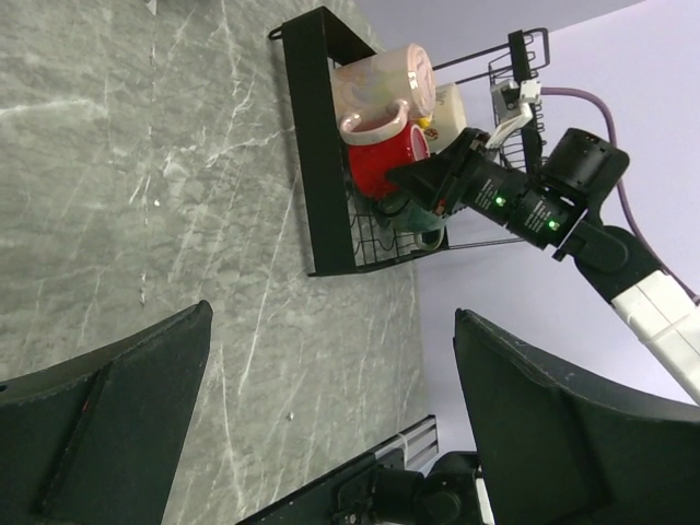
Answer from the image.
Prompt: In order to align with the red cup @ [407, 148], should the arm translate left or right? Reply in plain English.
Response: The lateral correction needed for the red cup @ [407, 148] is to the right.

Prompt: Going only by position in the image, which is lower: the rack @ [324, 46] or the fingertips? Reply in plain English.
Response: The fingertips are lower in the image.

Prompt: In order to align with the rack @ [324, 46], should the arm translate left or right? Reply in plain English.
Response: The side of the gripper that the rack @ [324, 46] is on is the left.

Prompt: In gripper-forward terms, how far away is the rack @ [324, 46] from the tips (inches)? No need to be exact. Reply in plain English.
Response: The approach depth from the fingertips to the rack @ [324, 46] is about 14 inches.

